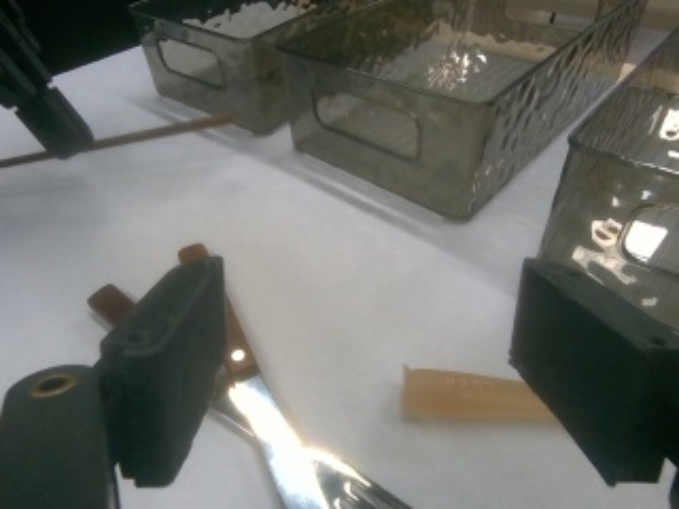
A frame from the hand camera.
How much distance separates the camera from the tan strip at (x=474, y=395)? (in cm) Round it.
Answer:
about 19cm
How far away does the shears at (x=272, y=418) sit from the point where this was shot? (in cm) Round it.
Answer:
about 19cm
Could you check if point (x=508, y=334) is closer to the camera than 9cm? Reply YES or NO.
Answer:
NO
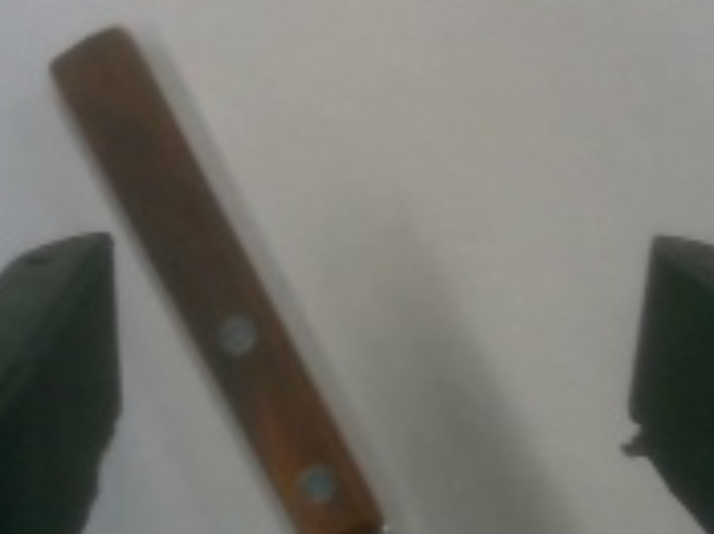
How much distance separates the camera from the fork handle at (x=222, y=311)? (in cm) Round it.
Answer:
about 15cm
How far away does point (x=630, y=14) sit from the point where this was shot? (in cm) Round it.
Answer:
about 17cm
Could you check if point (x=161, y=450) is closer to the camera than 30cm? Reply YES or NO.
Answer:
YES
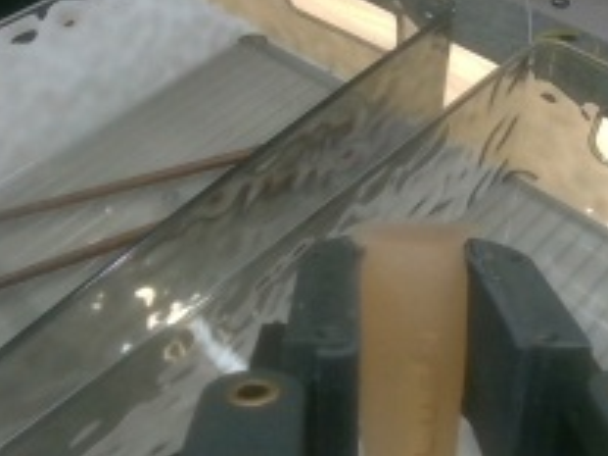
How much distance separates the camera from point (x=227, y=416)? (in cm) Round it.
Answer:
about 6cm
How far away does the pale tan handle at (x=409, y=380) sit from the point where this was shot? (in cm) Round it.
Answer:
about 8cm
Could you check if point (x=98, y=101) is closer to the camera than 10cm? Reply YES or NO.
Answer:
NO
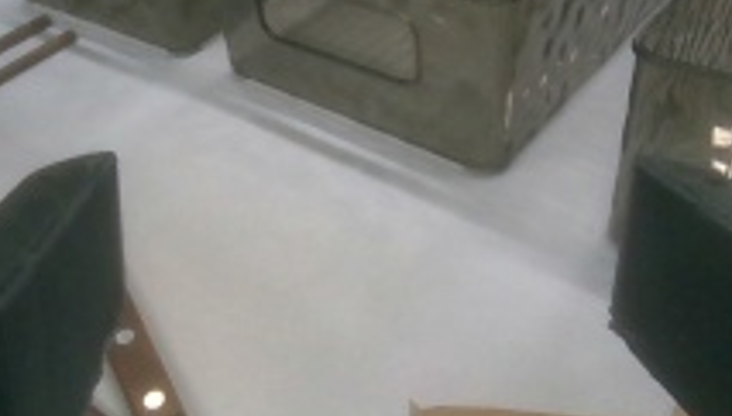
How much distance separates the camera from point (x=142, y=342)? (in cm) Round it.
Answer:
about 23cm
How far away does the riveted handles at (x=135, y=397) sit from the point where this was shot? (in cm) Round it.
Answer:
about 22cm
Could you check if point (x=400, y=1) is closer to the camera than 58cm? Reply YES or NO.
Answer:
YES
